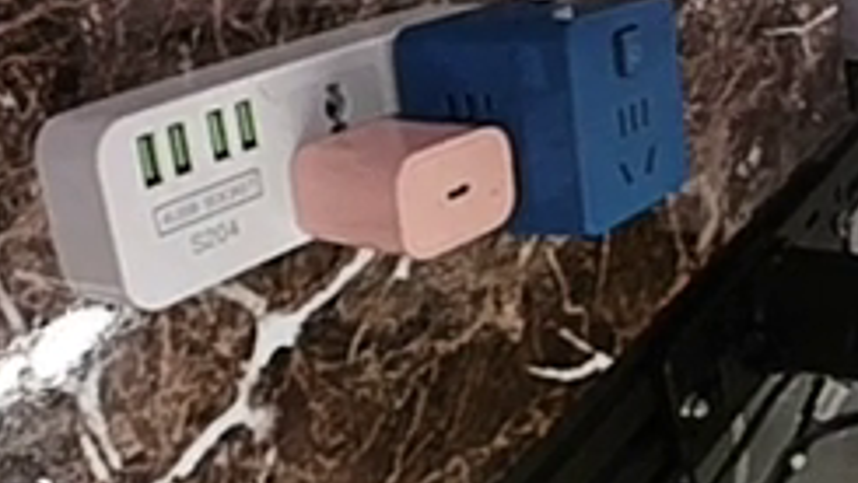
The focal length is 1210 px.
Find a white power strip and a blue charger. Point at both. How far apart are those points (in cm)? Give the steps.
White power strip: pixel (169, 173), depth: about 27.7 cm
Blue charger: pixel (565, 71), depth: about 30.3 cm
Offset across the image: about 10.0 cm
Depth offset = 30.3 - 27.7 = 2.6 cm
Straight-line distance = sqrt(offset across the image^2 + depth offset^2) = sqrt(10.0^2 + 2.6^2) = 10.3 cm
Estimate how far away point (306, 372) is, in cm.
36.6
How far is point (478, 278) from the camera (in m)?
0.43
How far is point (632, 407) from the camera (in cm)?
53.0
